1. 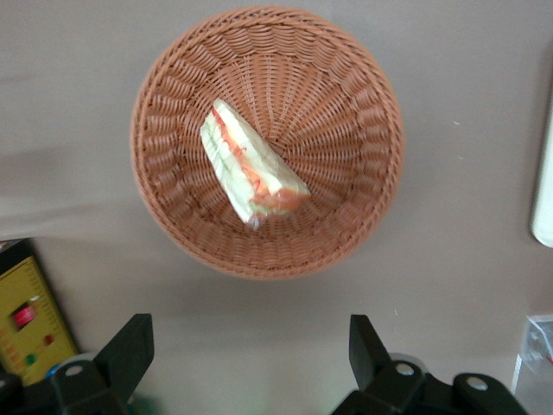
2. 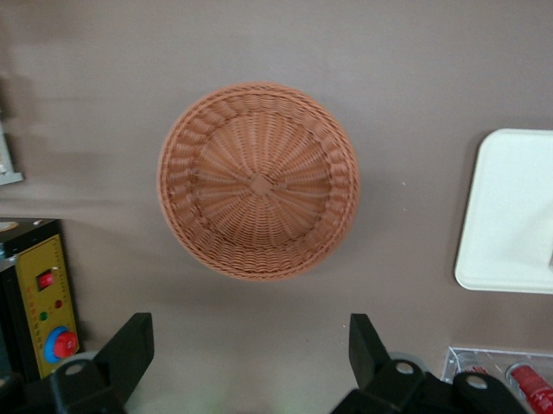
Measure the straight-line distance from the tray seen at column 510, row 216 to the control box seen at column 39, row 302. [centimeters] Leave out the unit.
75.8
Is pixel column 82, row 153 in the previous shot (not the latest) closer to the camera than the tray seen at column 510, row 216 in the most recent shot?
yes
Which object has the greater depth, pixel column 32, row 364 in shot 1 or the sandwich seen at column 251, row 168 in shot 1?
pixel column 32, row 364 in shot 1
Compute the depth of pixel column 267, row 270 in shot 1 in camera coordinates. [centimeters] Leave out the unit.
40.7
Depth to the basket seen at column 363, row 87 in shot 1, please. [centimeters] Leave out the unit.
34.8
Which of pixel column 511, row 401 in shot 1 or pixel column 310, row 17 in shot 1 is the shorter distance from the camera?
pixel column 511, row 401 in shot 1
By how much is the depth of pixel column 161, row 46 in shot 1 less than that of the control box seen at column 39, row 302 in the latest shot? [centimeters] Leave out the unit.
14.5
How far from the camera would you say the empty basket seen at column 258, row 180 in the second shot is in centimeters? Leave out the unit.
52.8
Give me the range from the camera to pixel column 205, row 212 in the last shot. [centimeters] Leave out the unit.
54.5
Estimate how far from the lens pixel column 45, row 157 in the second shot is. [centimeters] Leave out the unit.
54.6
